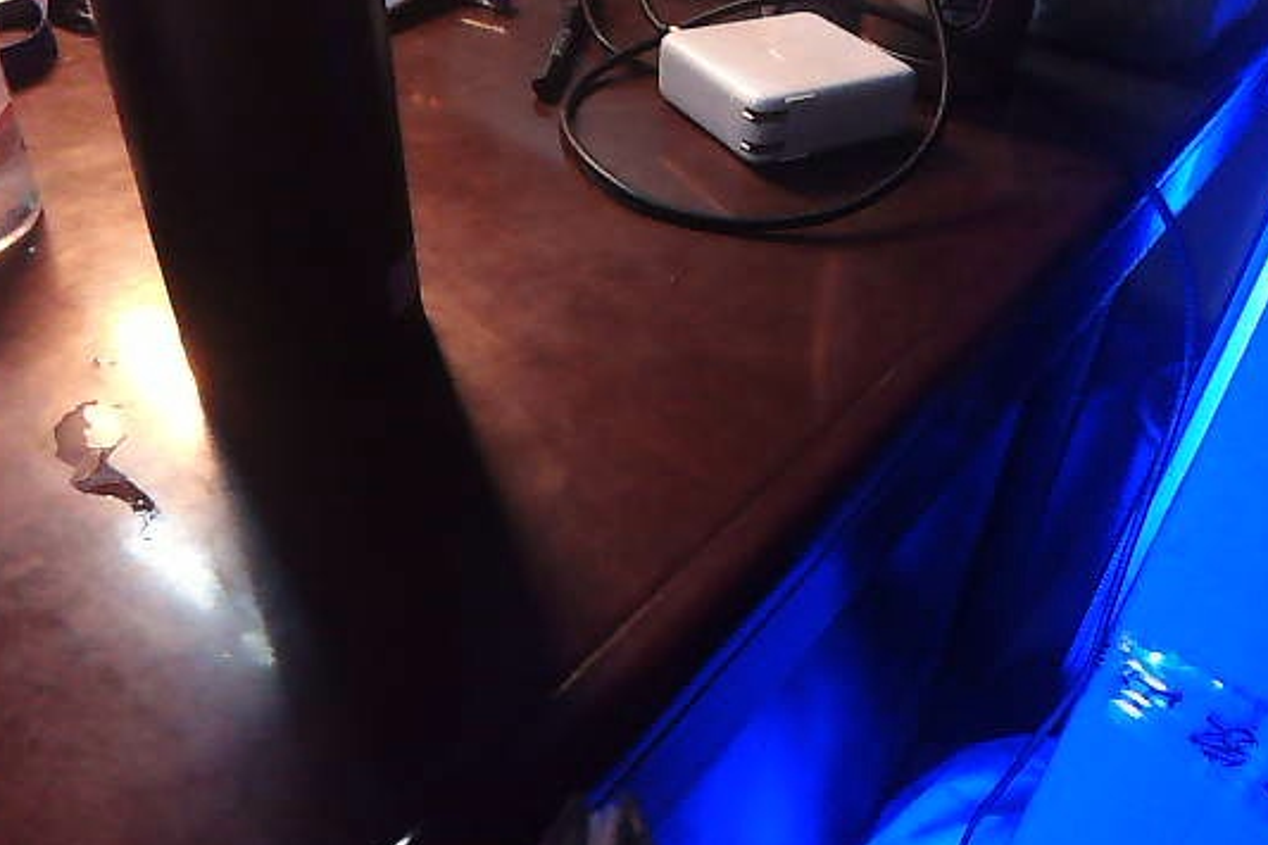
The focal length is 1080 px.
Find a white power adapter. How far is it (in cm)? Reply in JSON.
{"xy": [781, 89], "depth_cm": 40.6}
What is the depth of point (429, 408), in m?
0.29
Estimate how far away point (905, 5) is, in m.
0.47
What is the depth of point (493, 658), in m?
0.23
